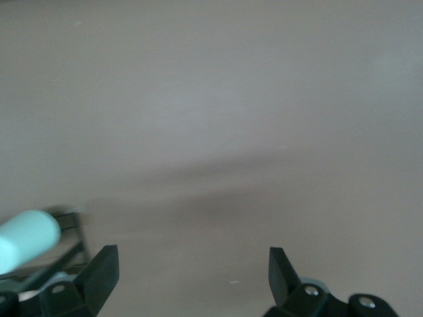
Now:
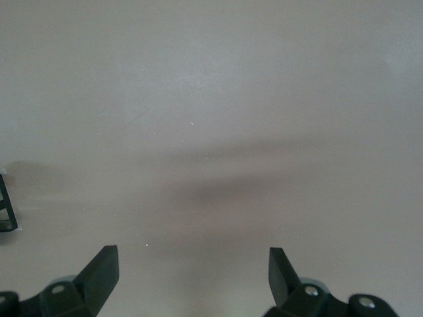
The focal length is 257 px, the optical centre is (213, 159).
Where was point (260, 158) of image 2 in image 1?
[354, 179]
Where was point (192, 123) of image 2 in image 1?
[284, 147]
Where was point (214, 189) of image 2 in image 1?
[308, 215]
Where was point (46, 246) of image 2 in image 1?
[123, 291]
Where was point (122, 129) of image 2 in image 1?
[211, 157]
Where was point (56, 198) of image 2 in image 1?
[136, 236]
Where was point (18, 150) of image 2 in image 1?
[97, 185]
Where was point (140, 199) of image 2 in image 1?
[229, 232]
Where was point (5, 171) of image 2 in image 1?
[81, 209]
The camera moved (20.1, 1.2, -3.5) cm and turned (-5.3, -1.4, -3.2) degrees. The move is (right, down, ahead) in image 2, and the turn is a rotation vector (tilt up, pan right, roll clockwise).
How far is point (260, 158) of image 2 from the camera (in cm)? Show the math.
Match in image 1: (354, 179)
Lens distortion: small
Without the rotation = (354, 179) rotated by (5.3, 1.4, 3.2) degrees = (361, 163)
Shift in x = 361 - 260 = 101 px
Pixels from centre = 361 - 213 = 148 px
Depth = (focal length * move right - pixels from centre * move ahead) / shift = (257 * 20.1 - 148 * (-3.5)) / 101 = (5165.7 - (-518)) / 101 = 5683.7 / 101 = 56.3 cm
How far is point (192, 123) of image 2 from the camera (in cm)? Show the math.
Match in image 1: (284, 147)
Lens distortion: small
Without the rotation = (284, 147) rotated by (5.3, 1.4, 3.2) degrees = (293, 127)
Shift in x = 293 - 192 = 101 px
Pixels from centre = 293 - 213 = 80 px
Depth = (focal length * move right - pixels from centre * move ahead) / shift = (257 * 20.1 - 80 * (-3.5)) / 101 = (5165.7 - (-280)) / 101 = 5445.7 / 101 = 53.9 cm
